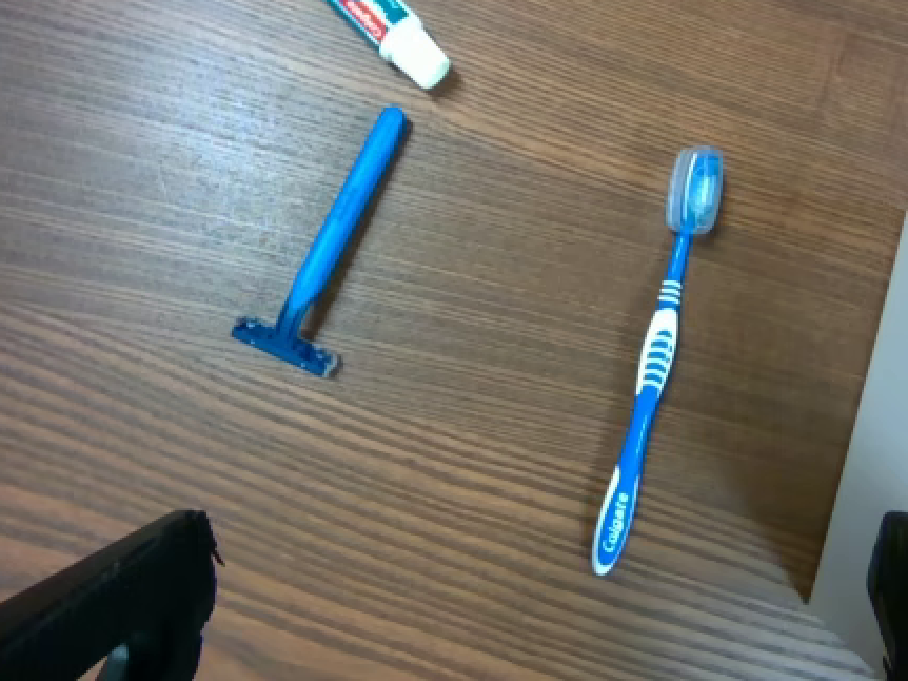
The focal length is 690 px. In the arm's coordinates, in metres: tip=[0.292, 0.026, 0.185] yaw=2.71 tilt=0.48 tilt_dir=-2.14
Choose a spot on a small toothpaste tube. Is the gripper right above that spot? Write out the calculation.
Small toothpaste tube: at (399, 26)
Going straight down, the gripper lands at: (509, 390)
Error right in the picture ≈ -0.046 m
Error up in the picture ≈ 0.145 m
Picture right, in the arm's axes = (cos(yaw), sin(yaw)) = (cos(2.71), sin(2.71)) = (-0.908, 0.418)
Picture up, in the arm's axes = (-sin(yaw), cos(yaw)) = (-0.418, -0.908)
Move = error right · picture right + error up · picture up = -0.046 · (-0.908, 0.418) + 0.145 · (-0.418, -0.908) = (-0.019, -0.151) m
New position = tip + move = (0.292, 0.026) + (-0.019, -0.151) = (0.273, -0.125) m
Distance to move = √((-0.019)² + (-0.151)²) = 0.152 m
Lined up (within 0.02 m)? 0.152 ≥ 0.02, so no
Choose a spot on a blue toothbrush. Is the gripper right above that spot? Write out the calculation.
Blue toothbrush: at (698, 171)
Going straight down, the gripper lands at: (509, 390)
Error right in the picture ≈ 0.075 m
Error up in the picture ≈ 0.092 m
Picture right, in the arm's axes = (cos(yaw), sin(yaw)) = (cos(2.71), sin(2.71)) = (-0.908, 0.418)
Picture up, in the arm's axes = (-sin(yaw), cos(yaw)) = (-0.418, -0.908)
Move = error right · picture right + error up · picture up = 0.075 · (-0.908, 0.418) + 0.092 · (-0.418, -0.908) = (-0.107, -0.052) m
New position = tip + move = (0.292, 0.026) + (-0.107, -0.052) = (0.185, -0.026) m
Distance to move = √((-0.107)² + (-0.052)²) = 0.119 m
Lined up (within 0.02 m)? 0.119 ≥ 0.02, so no
